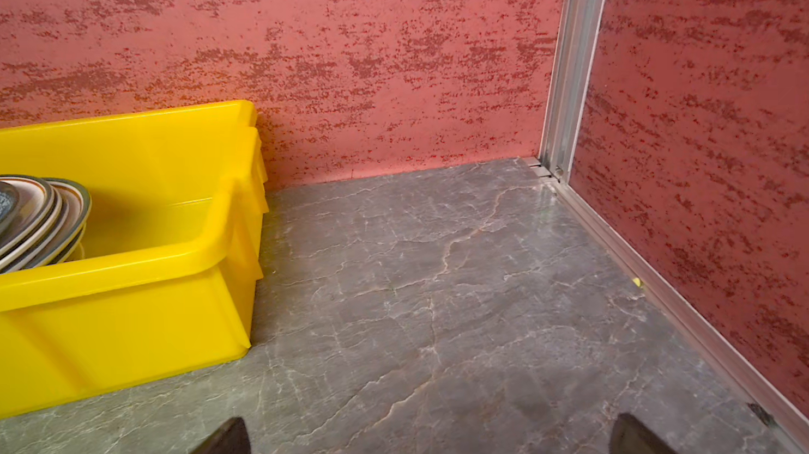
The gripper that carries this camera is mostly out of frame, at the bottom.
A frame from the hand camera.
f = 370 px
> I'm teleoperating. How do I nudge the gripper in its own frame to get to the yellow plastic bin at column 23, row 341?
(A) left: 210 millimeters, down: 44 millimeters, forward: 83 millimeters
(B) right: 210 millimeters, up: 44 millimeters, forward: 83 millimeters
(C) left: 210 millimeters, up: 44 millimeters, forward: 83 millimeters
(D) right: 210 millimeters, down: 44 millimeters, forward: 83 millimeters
A
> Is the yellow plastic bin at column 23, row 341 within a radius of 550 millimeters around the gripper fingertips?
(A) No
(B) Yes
B
